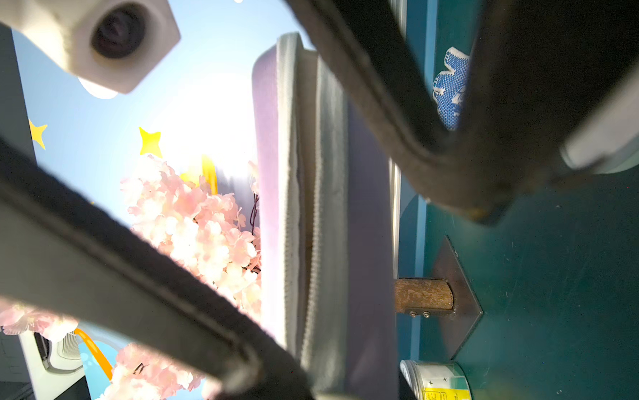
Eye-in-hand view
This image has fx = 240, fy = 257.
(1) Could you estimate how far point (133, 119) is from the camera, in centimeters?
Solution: ~54.7 centimeters
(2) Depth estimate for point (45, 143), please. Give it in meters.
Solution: ~0.572 meters
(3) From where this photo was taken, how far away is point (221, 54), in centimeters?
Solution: ~51.3 centimeters
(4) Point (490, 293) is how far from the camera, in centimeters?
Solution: ~28.6 centimeters
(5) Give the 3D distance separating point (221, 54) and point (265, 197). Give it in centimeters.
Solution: ~54.1 centimeters
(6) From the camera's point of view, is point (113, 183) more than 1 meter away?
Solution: no
